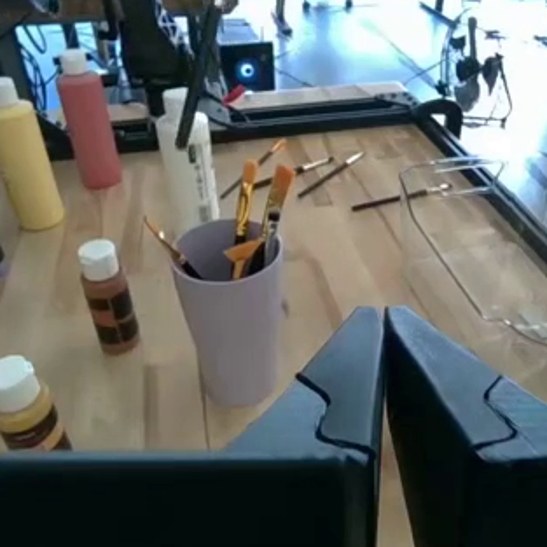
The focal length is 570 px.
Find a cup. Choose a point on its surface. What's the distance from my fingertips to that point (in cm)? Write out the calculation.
Where the fingertips would meet: pixel (393, 338), depth ≈ 10.9 cm
Cup: pixel (231, 306), depth ≈ 37.8 cm
Forward = object depth − fingertip depth = 37.8 − 10.9 = 26.9 cm
Right of the fingertips ≈ -8.1 cm
Down from the fingertips ≈ 2.5 cm
Distance = √(forward² + right² + down²) = √(26.9² + (-8.1)² + 2.5²) = 28.2 cm
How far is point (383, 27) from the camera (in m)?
4.110
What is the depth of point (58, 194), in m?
0.635
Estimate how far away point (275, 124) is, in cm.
83.1
